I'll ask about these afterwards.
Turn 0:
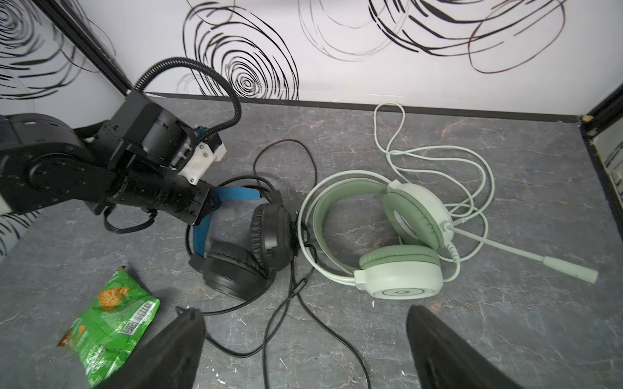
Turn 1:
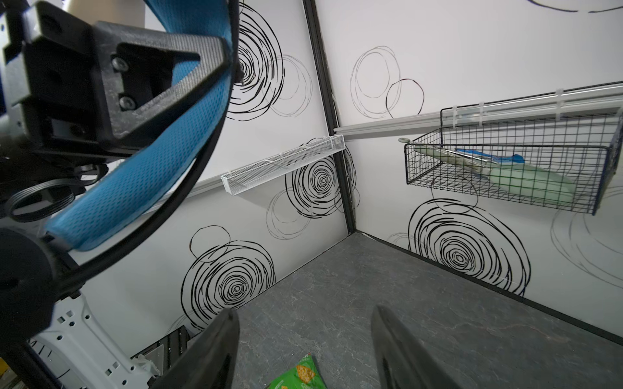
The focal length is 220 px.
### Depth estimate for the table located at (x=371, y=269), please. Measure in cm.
72.2 centimeters

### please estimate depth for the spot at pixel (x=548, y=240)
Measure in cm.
47.2 centimeters

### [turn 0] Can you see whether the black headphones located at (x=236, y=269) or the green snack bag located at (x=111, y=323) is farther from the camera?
the green snack bag

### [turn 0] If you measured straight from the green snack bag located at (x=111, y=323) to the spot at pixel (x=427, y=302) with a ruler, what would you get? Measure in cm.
47.1 centimeters

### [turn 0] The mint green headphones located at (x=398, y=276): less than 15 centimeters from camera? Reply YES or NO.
NO

